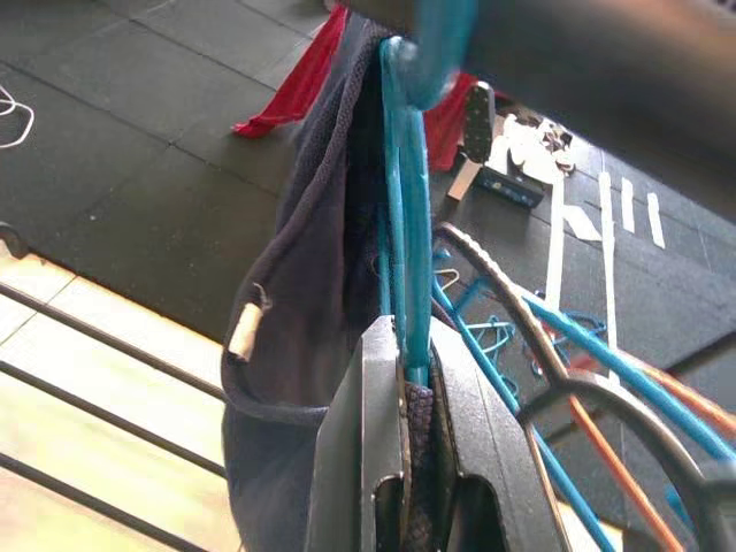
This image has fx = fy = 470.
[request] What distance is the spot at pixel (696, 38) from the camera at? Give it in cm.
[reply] 8.5 centimetres
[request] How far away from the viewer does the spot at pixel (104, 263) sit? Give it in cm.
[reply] 91.9 centimetres
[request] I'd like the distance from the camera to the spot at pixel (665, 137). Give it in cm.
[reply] 9.3 centimetres
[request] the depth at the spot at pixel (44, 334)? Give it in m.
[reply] 0.820 metres
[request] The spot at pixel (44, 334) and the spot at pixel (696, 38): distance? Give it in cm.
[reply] 98.3 centimetres
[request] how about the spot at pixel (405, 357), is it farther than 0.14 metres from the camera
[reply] no
